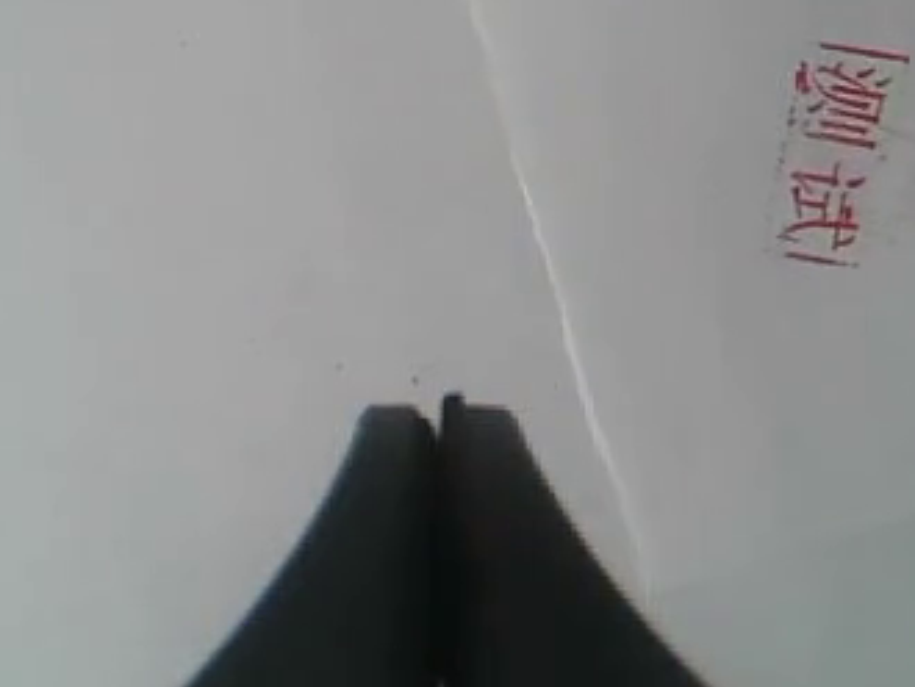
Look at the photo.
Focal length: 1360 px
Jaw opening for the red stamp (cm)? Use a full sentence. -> For the red stamp, the width is 1.7 centimeters.
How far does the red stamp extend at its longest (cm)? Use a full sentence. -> The true length of the red stamp, not its pixel size, is 4.0 centimeters.
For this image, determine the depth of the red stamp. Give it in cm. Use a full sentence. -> From the look of it, the red stamp is 24.7 centimeters from the camera.
